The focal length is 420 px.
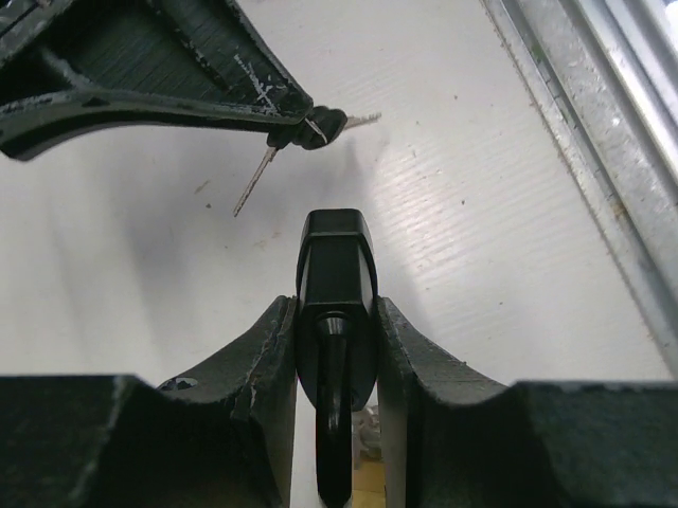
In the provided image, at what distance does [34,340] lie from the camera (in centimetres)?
34.1

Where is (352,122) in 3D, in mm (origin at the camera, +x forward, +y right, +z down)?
(288, 9, -94)

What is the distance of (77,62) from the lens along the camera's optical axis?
0.457 ft

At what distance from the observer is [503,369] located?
9.74 inches

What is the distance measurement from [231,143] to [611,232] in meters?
0.26

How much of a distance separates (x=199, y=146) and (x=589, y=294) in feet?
0.94

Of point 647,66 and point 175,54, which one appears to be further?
point 647,66

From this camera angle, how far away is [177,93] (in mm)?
155

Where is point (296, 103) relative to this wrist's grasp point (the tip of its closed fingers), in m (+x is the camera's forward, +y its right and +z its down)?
(0.024, -0.018, -0.083)

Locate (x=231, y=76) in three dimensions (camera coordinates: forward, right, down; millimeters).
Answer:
(161, -42, -71)

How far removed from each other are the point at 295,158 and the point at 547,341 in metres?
0.20

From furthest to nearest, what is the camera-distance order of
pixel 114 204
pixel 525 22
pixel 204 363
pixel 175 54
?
pixel 114 204, pixel 525 22, pixel 175 54, pixel 204 363

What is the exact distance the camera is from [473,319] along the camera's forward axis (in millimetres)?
255

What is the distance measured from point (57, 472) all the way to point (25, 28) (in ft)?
0.48

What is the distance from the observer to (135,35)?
146mm

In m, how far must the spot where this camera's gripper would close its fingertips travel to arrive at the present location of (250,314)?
0.16

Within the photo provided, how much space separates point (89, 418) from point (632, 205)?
0.29 metres

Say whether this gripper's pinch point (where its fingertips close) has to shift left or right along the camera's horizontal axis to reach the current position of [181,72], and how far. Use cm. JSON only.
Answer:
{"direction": "left", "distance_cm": 5.9}

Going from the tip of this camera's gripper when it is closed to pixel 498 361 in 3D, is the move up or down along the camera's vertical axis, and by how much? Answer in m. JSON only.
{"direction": "down", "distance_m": 0.044}

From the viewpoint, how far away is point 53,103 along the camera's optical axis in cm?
13.0

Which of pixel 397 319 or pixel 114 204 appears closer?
pixel 397 319

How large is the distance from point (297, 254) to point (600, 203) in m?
0.19

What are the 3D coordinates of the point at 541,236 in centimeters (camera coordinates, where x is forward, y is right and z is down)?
(24.9, 12.2, -1.3)

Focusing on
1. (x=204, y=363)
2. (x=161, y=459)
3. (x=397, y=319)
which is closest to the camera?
(x=161, y=459)

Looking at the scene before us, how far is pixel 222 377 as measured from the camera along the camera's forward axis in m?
0.08

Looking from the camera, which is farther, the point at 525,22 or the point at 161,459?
the point at 525,22

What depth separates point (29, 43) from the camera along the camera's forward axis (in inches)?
4.90
